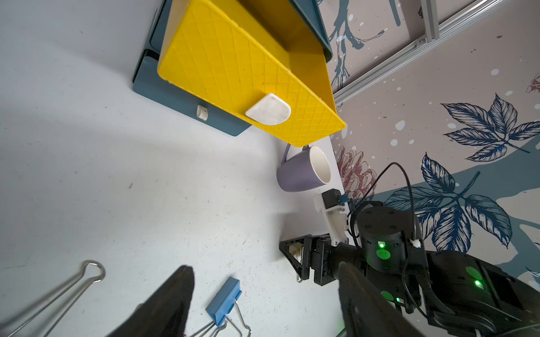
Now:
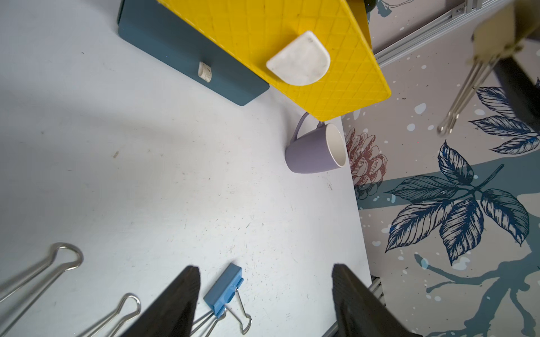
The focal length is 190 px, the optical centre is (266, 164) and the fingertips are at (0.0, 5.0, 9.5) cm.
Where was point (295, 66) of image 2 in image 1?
[266, 113]
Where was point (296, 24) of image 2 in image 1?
[263, 88]
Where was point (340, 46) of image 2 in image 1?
[297, 98]
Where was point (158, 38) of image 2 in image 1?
[164, 90]
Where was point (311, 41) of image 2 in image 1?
[274, 99]
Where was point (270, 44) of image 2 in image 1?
[247, 100]
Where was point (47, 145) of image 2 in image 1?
[78, 182]
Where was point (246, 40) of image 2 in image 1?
[230, 99]
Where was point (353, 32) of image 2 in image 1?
[303, 89]
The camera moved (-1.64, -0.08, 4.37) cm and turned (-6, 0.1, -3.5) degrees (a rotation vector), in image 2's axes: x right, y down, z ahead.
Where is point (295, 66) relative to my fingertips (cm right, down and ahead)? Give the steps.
Same point in image 1: (266, 113)
Lens distortion: small
Without the rotation = (266, 113) rotated by (6, -0.1, 3.5) degrees = (270, 91)
Parallax in x = 270 - 295 = -25 px
Pixels from centre = 270 - 266 = 4 px
Depth = (focal length × move right - pixels from centre × move ahead) / parallax = (190 × (-1.64) - 4 × 4.37) / (-25) = (-311.6 - 17.48) / (-25) = -329.08 / (-25) = 13.2 cm
Right of the camera ≈ 2.0 cm
Down from the camera ≈ -6.4 cm
Offset = (right, down, depth) - fingertips = (2.0, -6.4, 13.2) - (0.0, 5.0, 9.5) = (2.0, -11.4, 3.7) cm
Between the fingers? no
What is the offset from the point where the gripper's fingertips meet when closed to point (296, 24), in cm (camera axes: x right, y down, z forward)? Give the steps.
Same point in image 1: (263, 88)
Lens distortion: small
Without the rotation = (263, 88) rotated by (6, -0.1, 3.5) degrees = (268, 64)
Parallax in y = 64 - 24 = 40 px
Pixels from centre = 64 - 164 = -100 px
Depth = (focal length × move down - pixels from centre × move ahead) / parallax = (190 × (-0.08) - (-100) × 4.37) / 40 = (-15.2 - (-437)) / 40 = 421.8 / 40 = 10.5 cm
Right of the camera ≈ 1.7 cm
Down from the camera ≈ -7.3 cm
Offset = (right, down, depth) - fingertips = (1.7, -7.3, 10.5) - (0.0, 5.0, 9.5) = (1.7, -12.3, 1.0) cm
Between the fingers? no
